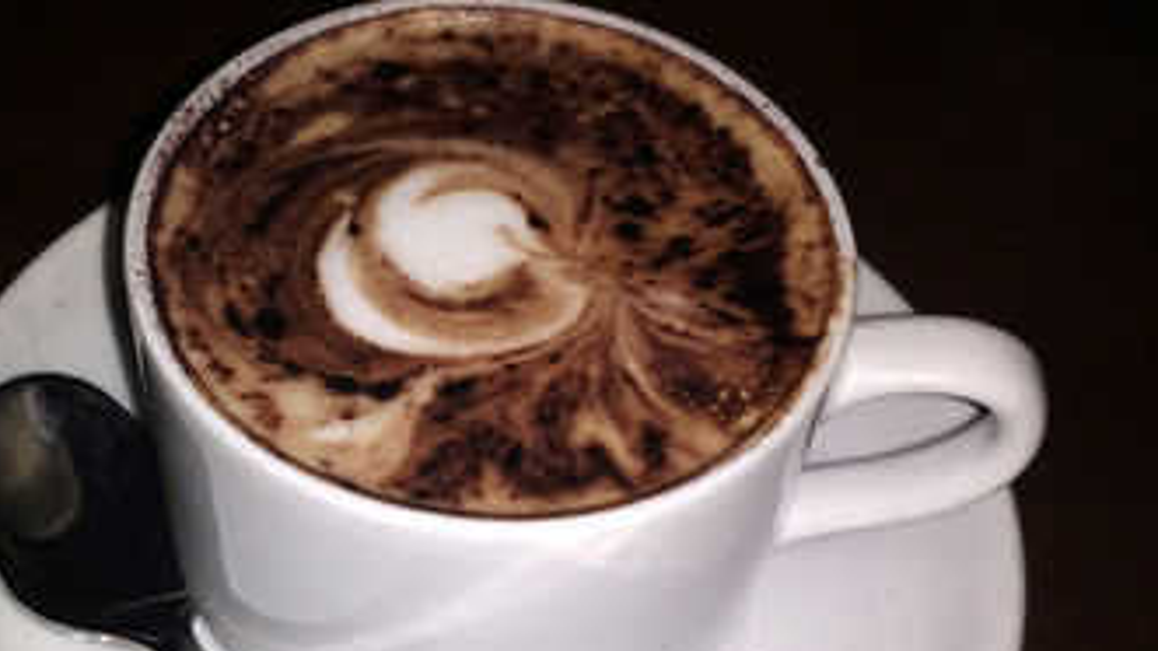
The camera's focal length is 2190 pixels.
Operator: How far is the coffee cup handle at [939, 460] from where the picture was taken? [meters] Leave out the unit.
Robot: 0.287
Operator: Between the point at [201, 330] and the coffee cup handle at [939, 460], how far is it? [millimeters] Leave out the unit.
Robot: 97
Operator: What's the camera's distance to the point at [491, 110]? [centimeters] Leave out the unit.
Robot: 29.5
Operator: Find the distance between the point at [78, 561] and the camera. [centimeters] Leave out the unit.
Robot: 29.9
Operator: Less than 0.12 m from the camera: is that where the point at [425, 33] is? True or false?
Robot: false
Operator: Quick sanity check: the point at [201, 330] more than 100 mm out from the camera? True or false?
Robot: true
